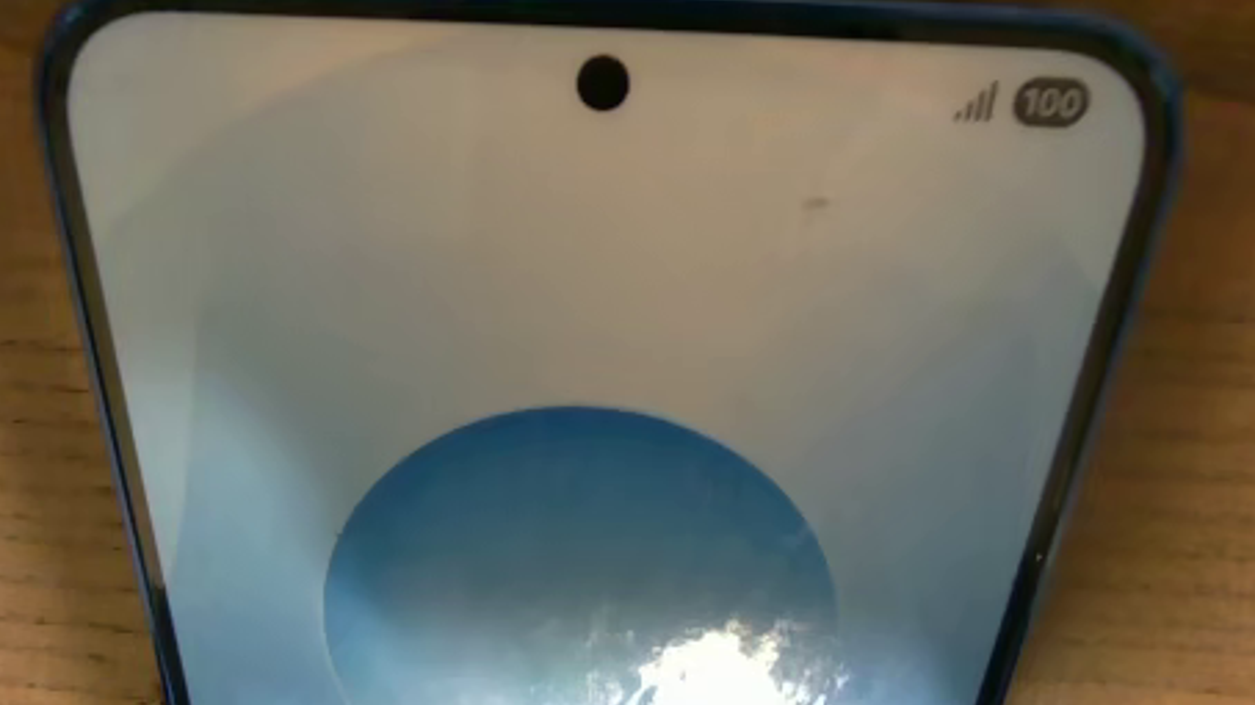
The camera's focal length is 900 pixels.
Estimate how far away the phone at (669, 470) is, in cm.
7.0
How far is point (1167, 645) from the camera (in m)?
0.086
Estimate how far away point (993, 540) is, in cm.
7.1
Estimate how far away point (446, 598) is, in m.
0.074
